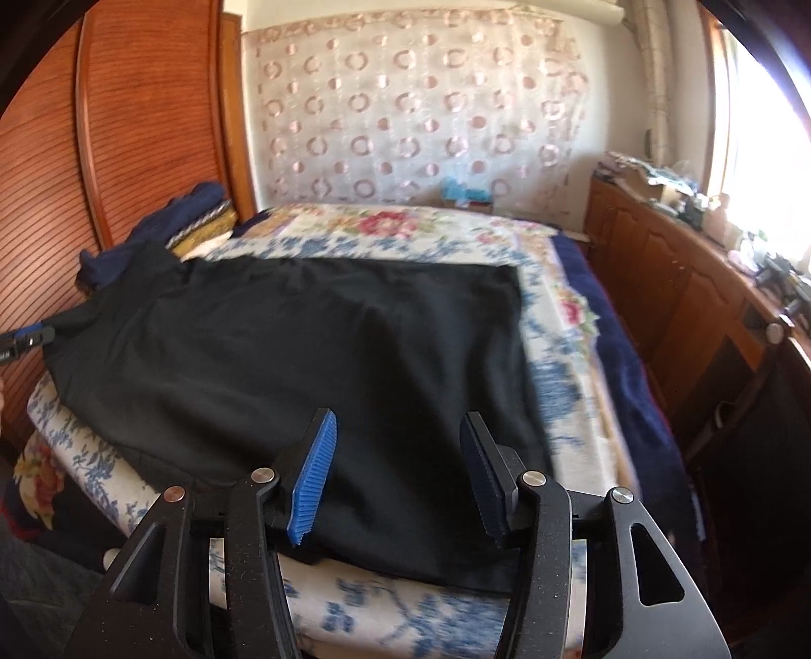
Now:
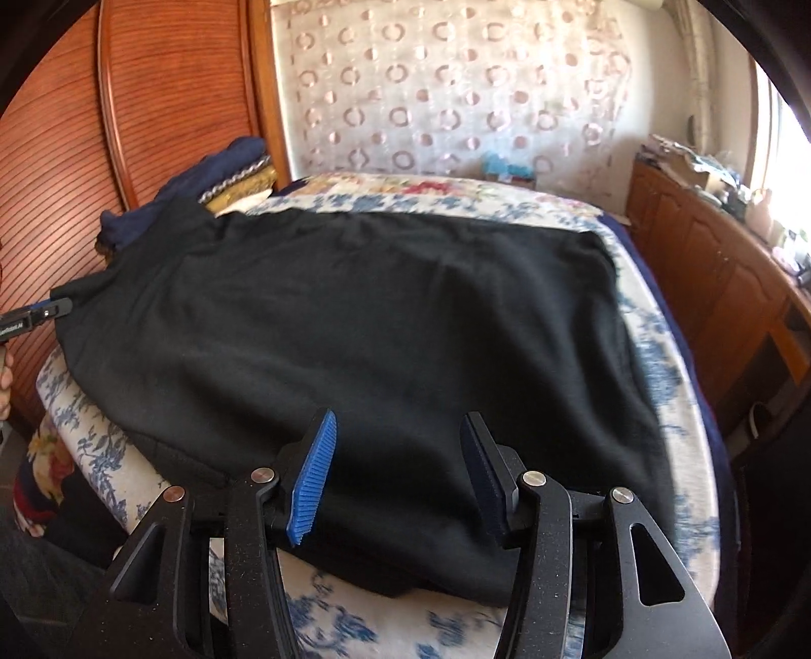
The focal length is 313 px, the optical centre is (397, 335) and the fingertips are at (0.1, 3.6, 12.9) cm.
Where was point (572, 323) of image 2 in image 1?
[467, 354]
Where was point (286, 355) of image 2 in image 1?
[240, 386]
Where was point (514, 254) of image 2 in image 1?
[430, 293]
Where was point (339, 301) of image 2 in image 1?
[280, 341]
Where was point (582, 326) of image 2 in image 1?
[476, 357]
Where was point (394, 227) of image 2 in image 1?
[330, 272]
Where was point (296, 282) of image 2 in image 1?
[248, 324]
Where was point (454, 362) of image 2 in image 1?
[363, 390]
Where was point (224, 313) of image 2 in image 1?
[191, 351]
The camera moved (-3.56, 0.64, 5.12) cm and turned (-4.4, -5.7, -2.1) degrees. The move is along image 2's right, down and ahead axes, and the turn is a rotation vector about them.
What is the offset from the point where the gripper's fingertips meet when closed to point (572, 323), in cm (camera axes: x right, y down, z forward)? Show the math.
Same point in image 1: (467, 354)
Lens distortion: too large to triangulate
Depth ≈ 18.0 cm
Right of the camera ≈ 11.3 cm
Down from the camera ≈ -0.8 cm
From the fingertips = (right, down, depth) - fingertips = (11.3, -0.8, 18.0) - (0.1, 3.6, 12.9) = (11.2, -4.4, 5.1) cm
Would closing now pinch that exact spot? no
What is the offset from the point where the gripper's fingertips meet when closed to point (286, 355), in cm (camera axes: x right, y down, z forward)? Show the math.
Same point in image 1: (240, 386)
Lens distortion: too large to triangulate
Depth ≈ 18.7 cm
Right of the camera ≈ -7.0 cm
Down from the camera ≈ 1.2 cm
From the fingertips = (right, down, depth) - fingertips = (-7.0, 1.2, 18.7) - (0.1, 3.6, 12.9) = (-7.1, -2.4, 5.8) cm
Would closing now pinch that exact spot? no
